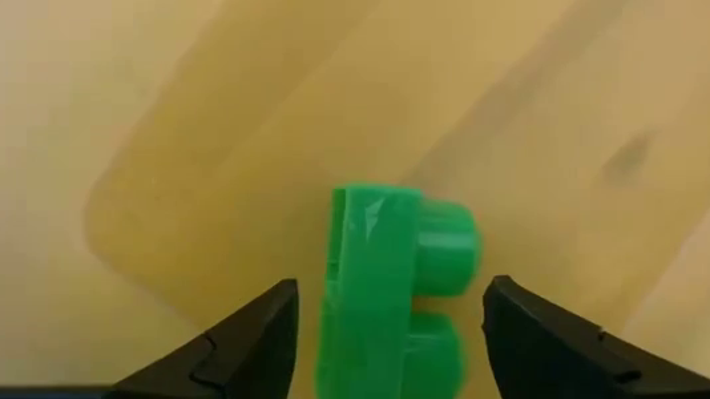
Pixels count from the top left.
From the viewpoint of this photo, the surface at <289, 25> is 14 cm away.
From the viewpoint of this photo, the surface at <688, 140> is 14 cm away.
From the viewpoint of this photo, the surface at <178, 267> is 14 cm away.
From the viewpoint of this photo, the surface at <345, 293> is 10 cm away.
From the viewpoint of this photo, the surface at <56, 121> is 14 cm away.
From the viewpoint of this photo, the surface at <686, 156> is 14 cm away.
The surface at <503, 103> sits 14 cm from the camera.
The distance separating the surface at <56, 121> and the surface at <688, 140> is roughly 21 cm.
